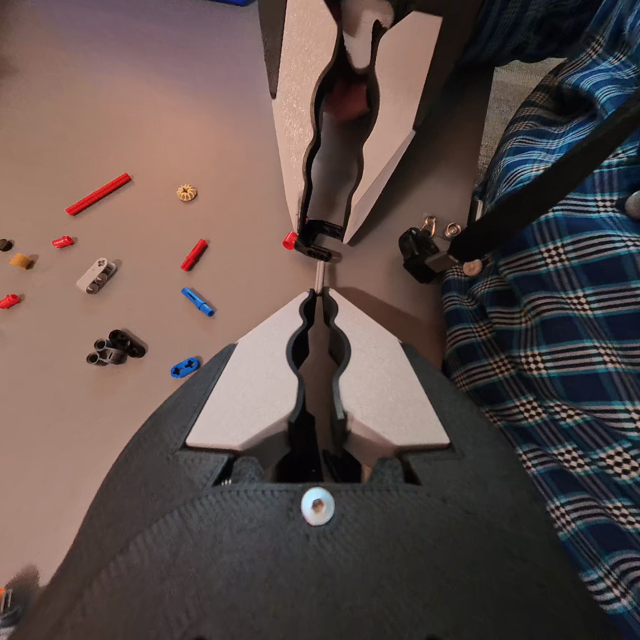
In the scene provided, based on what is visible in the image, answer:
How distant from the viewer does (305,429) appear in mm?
144

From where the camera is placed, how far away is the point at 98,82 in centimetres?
22.6

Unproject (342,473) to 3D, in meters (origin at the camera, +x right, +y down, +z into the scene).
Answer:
(0.011, 0.079, 0.138)

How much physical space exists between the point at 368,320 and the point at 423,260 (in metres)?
0.06

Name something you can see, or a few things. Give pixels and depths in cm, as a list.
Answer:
- grey table [155, 104]: 21.8 cm
- thin grey axle [320, 275]: 15.4 cm
- blue pin [197, 301]: 16.2 cm
- long red axle [98, 193]: 18.8 cm
- blue link [185, 367]: 15.2 cm
- tan gear [187, 192]: 19.1 cm

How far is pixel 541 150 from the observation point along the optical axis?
13.6 centimetres

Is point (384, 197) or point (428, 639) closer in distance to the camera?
point (428, 639)

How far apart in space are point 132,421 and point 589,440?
0.676 feet

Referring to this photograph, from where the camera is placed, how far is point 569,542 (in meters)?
0.10

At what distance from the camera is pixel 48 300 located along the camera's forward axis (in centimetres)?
16.9

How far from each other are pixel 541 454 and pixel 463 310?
7.0 centimetres

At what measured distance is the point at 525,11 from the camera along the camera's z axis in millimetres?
175

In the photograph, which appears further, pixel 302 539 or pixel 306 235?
pixel 306 235

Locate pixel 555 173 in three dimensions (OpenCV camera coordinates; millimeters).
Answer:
(70, -44, 80)

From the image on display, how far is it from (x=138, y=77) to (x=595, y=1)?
1.100ft

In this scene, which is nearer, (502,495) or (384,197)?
(502,495)

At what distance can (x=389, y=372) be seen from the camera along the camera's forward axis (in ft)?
0.27

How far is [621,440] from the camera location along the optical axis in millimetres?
90
